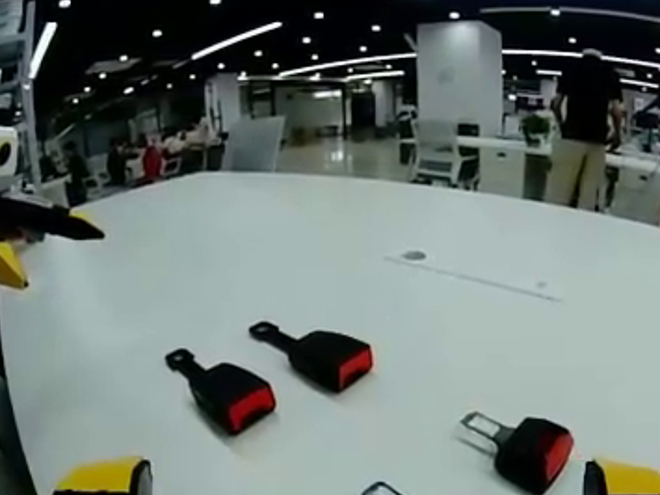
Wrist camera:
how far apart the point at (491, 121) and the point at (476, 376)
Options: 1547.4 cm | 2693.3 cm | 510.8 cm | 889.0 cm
510.8 cm
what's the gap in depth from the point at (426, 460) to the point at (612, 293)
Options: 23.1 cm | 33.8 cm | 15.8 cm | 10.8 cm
23.1 cm
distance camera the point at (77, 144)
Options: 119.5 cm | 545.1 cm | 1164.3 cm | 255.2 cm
545.1 cm
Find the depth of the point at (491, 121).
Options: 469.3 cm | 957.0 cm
469.3 cm
